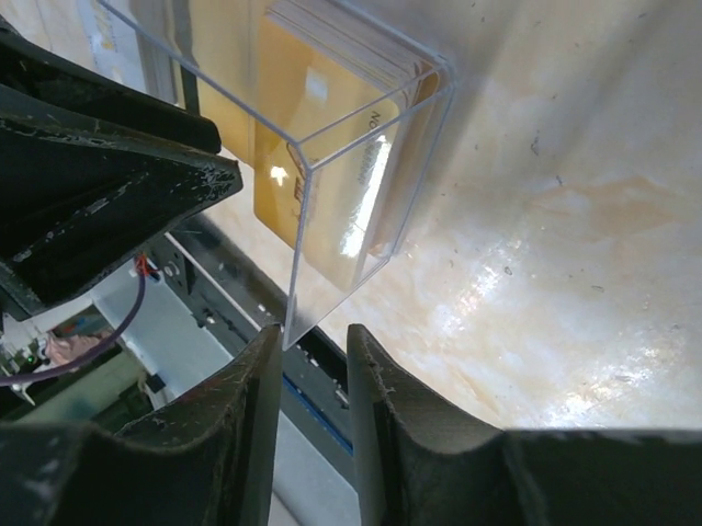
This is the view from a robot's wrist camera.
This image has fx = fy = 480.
**In this image, is the point at (x=349, y=26) over 10 in away from the camera?
a) Yes b) No**
b

**From where this photo was taken, how far away is the point at (x=45, y=248)?
a) 5.7 in b) 8.1 in**
a

**How far from the camera would you say the point at (x=687, y=318) is?
a) 5.1 in b) 3.6 in**
a

**What distance is the point at (x=603, y=36) from the camera at?
a) 8.0 in b) 1.2 in c) 4.3 in d) 2.3 in**
c

